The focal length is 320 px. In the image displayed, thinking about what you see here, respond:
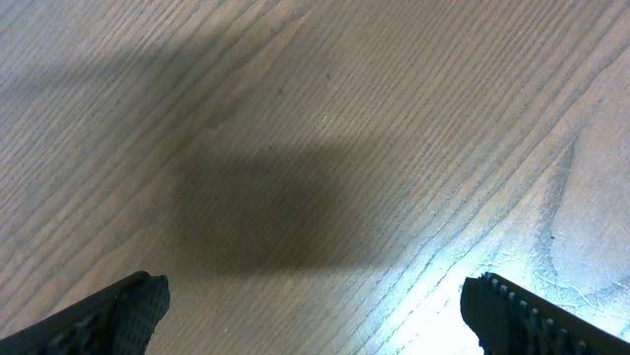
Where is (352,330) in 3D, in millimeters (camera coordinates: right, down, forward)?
(21, 90, 188)

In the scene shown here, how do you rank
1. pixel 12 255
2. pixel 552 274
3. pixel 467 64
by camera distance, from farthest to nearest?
pixel 12 255 > pixel 467 64 > pixel 552 274

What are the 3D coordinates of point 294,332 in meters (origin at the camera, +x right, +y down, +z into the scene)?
(-0.014, 0.093, 0.192)

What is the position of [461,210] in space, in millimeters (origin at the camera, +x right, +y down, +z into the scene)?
(85, 19, 188)

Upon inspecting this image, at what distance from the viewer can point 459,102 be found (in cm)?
19.6

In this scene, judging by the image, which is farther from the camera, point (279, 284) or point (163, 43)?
point (163, 43)

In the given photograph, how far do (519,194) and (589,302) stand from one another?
68mm

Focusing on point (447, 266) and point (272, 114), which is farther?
point (272, 114)

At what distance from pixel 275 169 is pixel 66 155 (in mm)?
155

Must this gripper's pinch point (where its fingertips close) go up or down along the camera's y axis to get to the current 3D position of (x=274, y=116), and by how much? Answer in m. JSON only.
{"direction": "up", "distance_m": 0.074}

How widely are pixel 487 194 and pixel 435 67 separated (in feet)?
0.277

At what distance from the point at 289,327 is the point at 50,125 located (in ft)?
0.736

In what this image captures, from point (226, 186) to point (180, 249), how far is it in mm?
51

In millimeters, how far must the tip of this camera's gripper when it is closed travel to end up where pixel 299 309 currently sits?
109

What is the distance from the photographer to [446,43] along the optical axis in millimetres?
202

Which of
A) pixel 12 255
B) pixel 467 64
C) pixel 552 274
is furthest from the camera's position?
pixel 12 255

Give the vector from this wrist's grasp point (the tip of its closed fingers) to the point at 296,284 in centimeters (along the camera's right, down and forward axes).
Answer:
(-1.2, 3.1, 10.0)

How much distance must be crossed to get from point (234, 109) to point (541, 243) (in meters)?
0.204

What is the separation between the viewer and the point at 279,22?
0.218 metres

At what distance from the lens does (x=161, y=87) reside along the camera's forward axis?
22.4 centimetres

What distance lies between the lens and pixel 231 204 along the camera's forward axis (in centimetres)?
20.7

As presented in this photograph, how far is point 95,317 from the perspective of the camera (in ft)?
0.219

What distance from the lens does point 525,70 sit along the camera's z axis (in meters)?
0.193

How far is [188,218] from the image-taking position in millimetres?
210

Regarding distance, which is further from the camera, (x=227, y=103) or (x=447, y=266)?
(x=227, y=103)

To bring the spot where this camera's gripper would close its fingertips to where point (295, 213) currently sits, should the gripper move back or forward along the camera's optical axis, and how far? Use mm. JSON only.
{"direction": "forward", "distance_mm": 106}

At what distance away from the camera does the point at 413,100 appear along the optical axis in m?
0.200
